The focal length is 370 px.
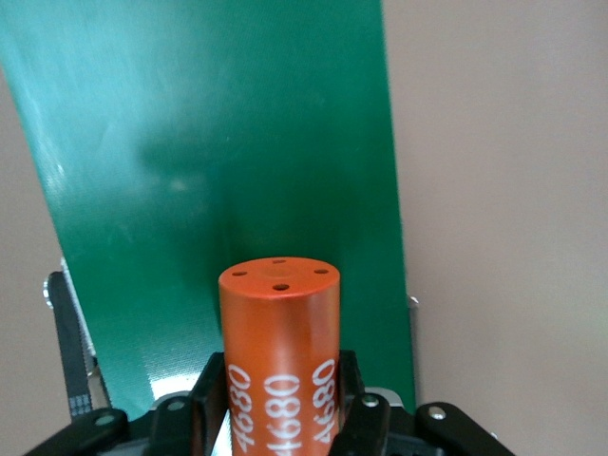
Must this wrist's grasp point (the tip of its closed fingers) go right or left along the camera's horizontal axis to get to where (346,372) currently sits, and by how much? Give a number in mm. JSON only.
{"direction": "right", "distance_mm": 25}

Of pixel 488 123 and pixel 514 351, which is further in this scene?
pixel 514 351

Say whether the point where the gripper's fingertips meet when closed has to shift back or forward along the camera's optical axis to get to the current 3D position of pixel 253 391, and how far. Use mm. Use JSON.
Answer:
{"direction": "back", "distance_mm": 41}

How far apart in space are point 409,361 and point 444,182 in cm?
12.9

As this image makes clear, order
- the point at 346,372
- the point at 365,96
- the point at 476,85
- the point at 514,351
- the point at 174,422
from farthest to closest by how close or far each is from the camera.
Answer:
1. the point at 514,351
2. the point at 476,85
3. the point at 365,96
4. the point at 346,372
5. the point at 174,422

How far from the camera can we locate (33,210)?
212 millimetres

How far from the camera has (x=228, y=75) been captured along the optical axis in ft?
0.488

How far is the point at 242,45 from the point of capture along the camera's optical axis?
0.483 ft

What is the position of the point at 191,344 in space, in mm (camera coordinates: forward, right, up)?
(170, -54, -52)

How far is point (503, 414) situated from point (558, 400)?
0.178 feet

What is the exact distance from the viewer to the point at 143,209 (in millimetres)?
154

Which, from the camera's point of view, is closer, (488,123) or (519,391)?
(488,123)

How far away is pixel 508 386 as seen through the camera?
30.9 cm

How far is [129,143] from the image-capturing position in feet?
0.484

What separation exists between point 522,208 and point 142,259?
0.869ft

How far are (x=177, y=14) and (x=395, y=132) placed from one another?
15.3 cm

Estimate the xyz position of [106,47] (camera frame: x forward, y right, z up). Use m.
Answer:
(0.139, -0.076, 0.070)

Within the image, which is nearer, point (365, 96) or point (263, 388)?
point (263, 388)

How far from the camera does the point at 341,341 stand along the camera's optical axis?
186mm

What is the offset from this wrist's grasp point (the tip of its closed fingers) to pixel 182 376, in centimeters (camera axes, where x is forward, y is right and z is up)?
(0.8, -4.8, -0.6)

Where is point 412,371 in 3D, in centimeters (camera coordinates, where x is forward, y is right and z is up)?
(19.9, 5.7, -7.6)

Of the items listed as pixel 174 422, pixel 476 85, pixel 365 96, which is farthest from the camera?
pixel 476 85

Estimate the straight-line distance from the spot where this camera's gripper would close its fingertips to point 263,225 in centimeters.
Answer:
6.6

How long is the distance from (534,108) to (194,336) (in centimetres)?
27.2

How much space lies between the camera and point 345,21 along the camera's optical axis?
0.152 m

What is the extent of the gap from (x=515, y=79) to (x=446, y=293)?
160mm

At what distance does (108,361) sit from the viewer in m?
0.164
